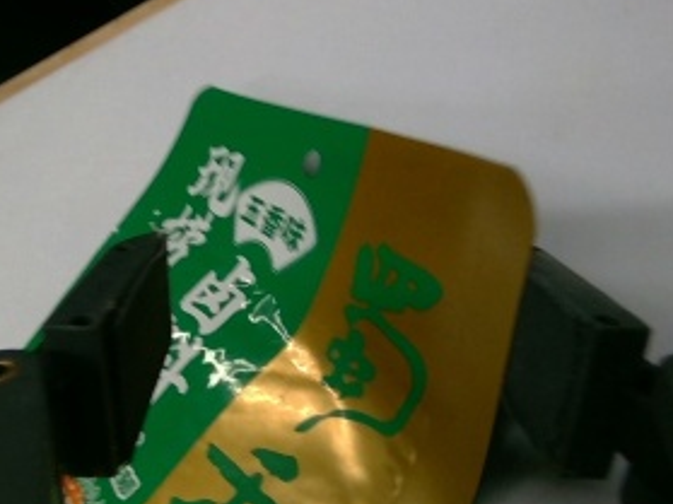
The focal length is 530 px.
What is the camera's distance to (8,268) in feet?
0.813

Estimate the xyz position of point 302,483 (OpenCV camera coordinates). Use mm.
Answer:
(-8, 51, 116)

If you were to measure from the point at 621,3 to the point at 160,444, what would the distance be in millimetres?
172

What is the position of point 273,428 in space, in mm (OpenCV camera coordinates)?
(-15, 42, 125)

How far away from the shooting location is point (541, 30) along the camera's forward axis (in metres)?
0.161

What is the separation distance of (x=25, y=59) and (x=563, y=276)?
1625mm

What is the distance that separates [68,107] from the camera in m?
0.322

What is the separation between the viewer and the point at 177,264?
0.561ft

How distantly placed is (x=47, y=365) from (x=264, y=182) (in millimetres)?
109

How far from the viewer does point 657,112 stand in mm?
130

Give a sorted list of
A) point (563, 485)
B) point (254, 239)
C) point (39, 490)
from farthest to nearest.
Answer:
point (254, 239)
point (563, 485)
point (39, 490)

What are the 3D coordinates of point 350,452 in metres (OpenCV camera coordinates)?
(0.003, 0.043, 0.115)

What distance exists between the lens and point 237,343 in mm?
143

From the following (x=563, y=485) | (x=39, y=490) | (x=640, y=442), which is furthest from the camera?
(x=563, y=485)

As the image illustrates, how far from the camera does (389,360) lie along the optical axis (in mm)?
119

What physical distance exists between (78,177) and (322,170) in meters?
0.170

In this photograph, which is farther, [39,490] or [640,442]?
[640,442]

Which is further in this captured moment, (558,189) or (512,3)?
(512,3)

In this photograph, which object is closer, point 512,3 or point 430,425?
point 430,425

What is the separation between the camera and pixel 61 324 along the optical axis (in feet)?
0.221

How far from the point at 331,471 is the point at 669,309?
0.074m

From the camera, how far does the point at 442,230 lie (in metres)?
0.121

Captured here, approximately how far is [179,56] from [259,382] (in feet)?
0.686
